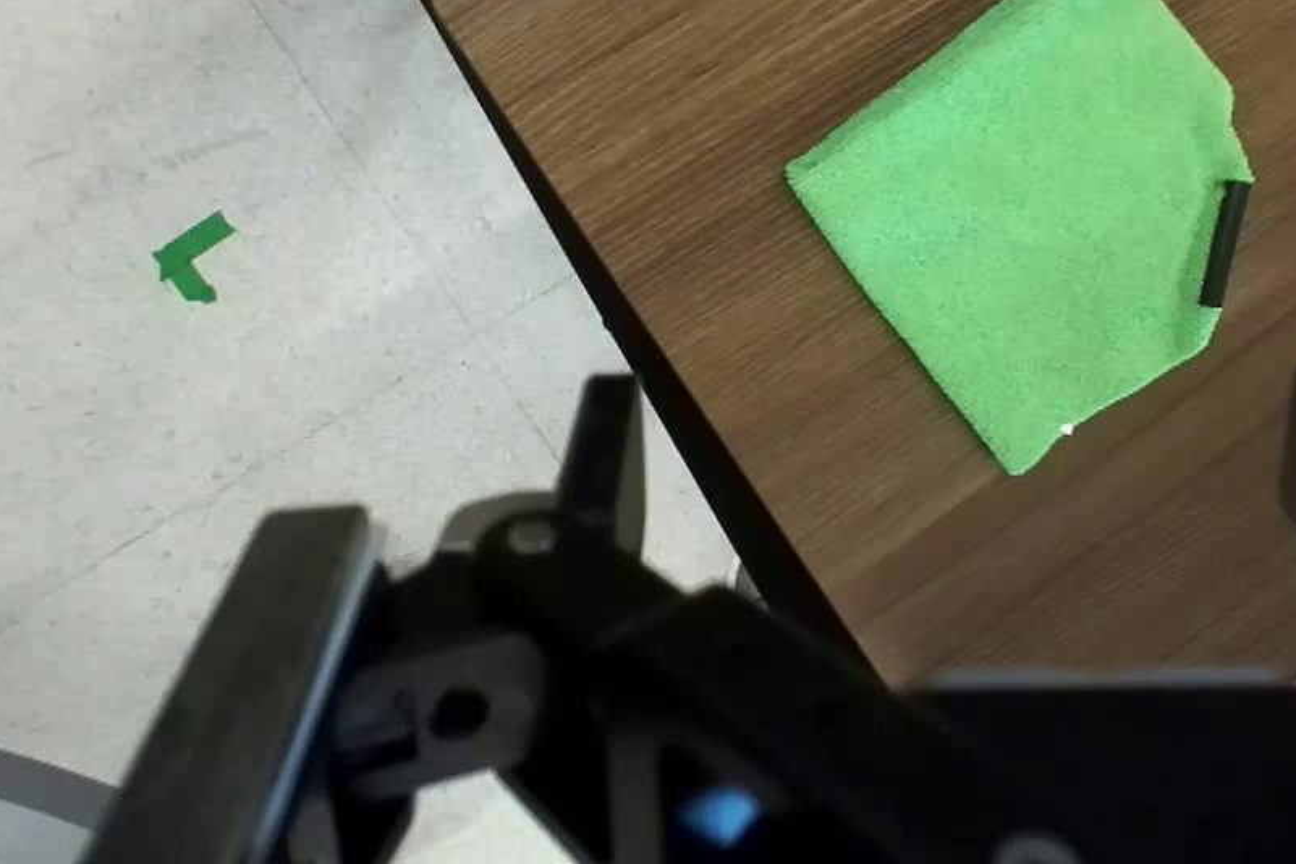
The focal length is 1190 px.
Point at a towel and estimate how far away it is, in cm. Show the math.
Location: (1010, 194)
Opposite edges: (899, 331), (1224, 79)
Size in the image = √((1224 − 899)² + (331 − 79)²) = 411 px
Real size ≈ 16.0 cm
Depth = focal length × real size ÷ size in the image = 1190 × 16.0 ÷ 411 = 46.3 cm
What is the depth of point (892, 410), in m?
0.468
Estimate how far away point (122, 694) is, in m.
1.155
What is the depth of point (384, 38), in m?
1.073
